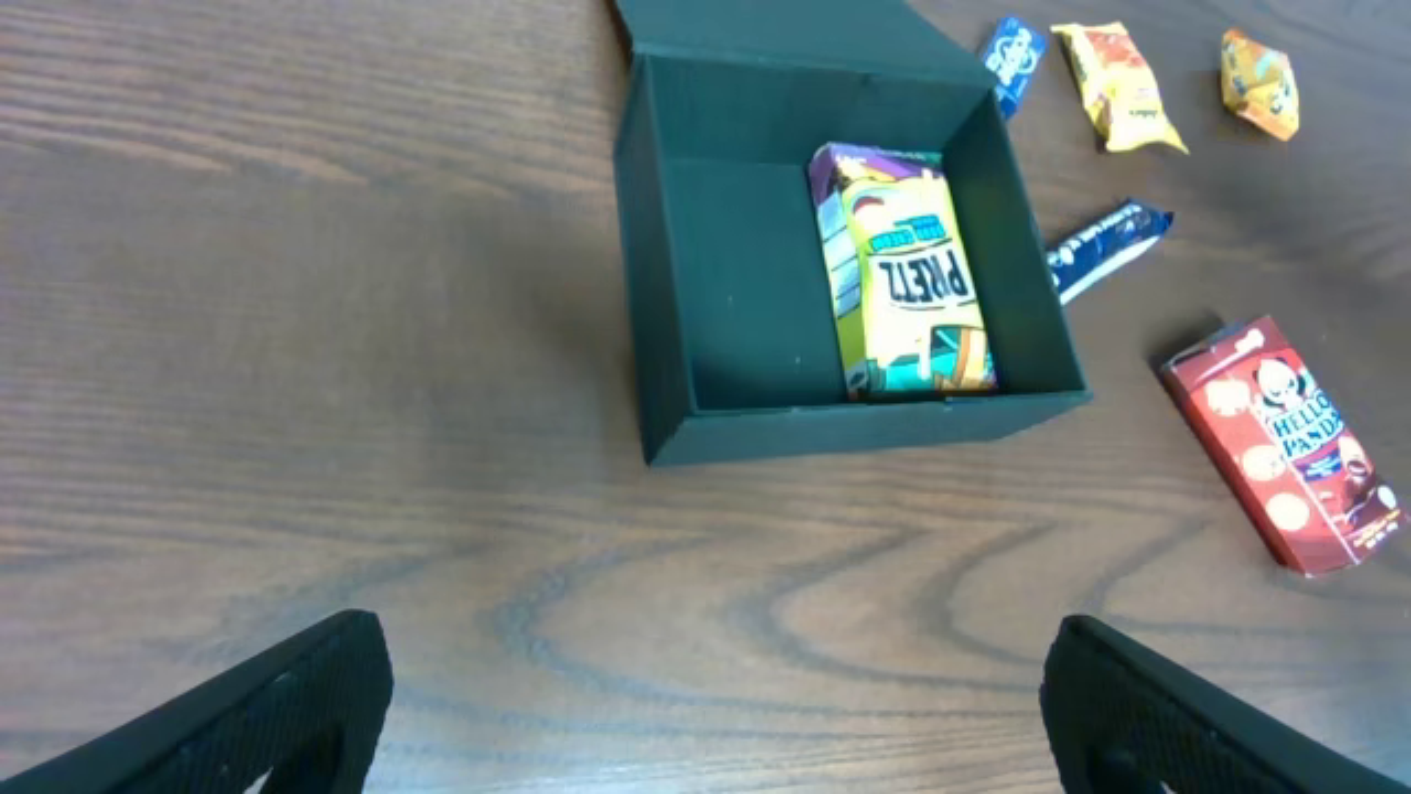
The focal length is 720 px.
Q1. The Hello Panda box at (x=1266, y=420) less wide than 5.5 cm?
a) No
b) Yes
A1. a

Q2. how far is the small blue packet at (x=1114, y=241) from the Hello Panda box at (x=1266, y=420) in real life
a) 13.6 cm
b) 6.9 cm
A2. a

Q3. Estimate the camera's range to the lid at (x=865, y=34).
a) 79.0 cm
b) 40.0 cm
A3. b

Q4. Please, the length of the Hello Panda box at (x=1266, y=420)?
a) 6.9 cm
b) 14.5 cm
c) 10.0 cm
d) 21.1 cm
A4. b

